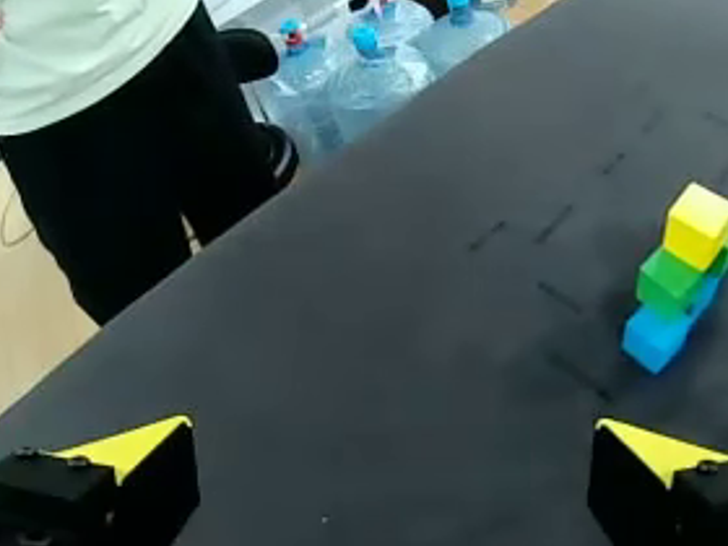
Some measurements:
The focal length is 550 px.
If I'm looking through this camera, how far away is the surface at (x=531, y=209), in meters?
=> I'd estimate 0.40 meters.
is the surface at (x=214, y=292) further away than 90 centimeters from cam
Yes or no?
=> no
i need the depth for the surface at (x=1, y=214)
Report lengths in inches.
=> It's 89 inches away.
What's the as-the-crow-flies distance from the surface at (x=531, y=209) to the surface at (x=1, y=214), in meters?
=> ~2.68 meters
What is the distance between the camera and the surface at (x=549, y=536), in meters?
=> The camera is 0.26 meters from the surface at (x=549, y=536).
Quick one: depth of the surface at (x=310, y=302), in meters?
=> Close to 0.41 meters.
